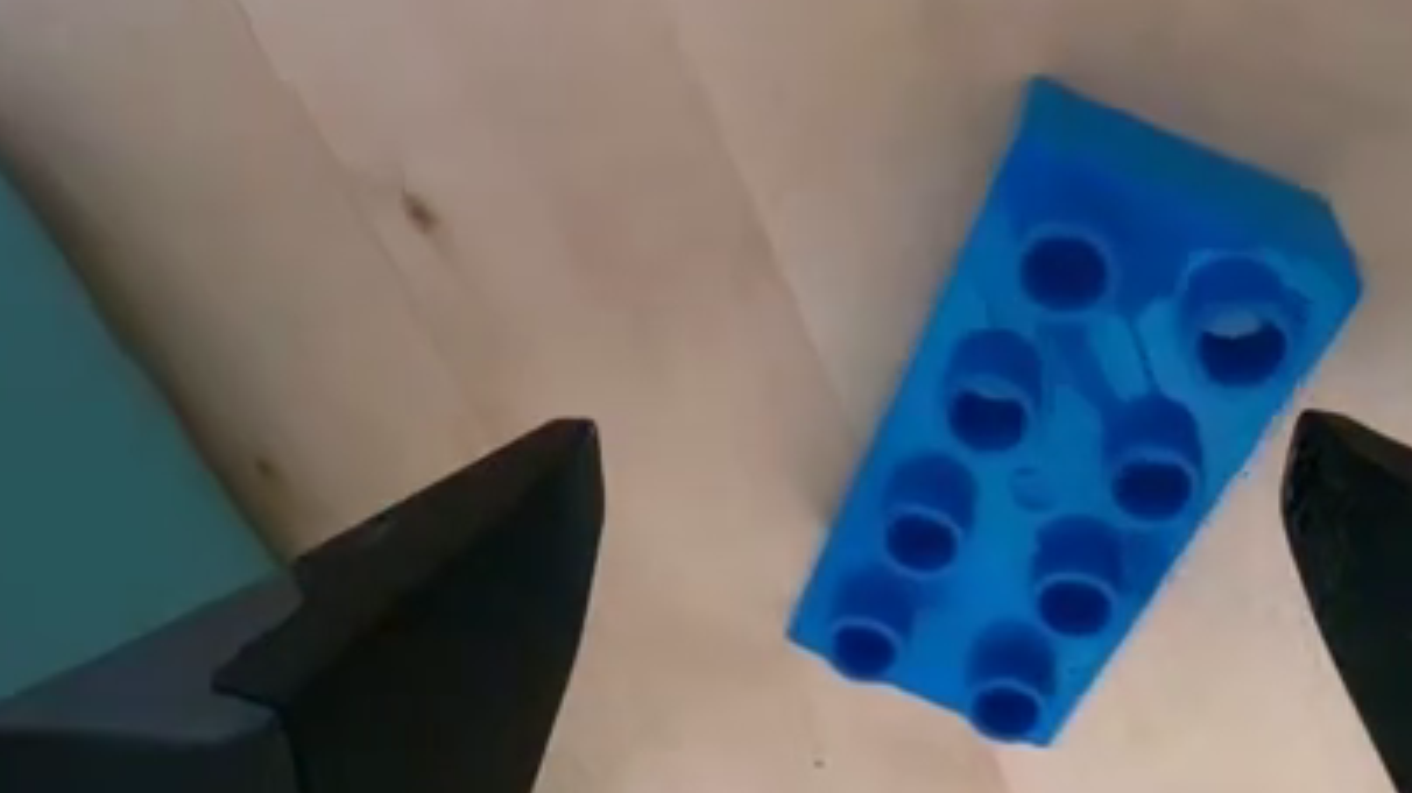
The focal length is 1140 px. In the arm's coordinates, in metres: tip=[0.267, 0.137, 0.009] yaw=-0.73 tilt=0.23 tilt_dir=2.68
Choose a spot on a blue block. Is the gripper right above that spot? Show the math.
Blue block: at (1074, 417)
Spot straight below the gripper: (979, 423)
Error right in the image: about 0.009 m
Error up in the image: about 0.001 m
Image right, in the arm's axes = (cos(yaw), sin(yaw)) = (cos(-0.73), sin(-0.73)) = (0.745, -0.667)
Image up, in the arm's axes = (-sin(yaw), cos(yaw)) = (0.667, 0.745)
Move = error right * image right + error up * image up = 0.009 * (0.745, -0.667) + 0.001 * (0.667, 0.745) = (0.007, -0.005) m
New position = tip + move = (0.267, 0.137) + (0.007, -0.005) = (0.274, 0.132) m
Distance to move = sqrt(0.007^2 + (-0.005)^2) = 0.009 m
Lined up (within 0.02 m)? 0.009 < 0.02, so yes
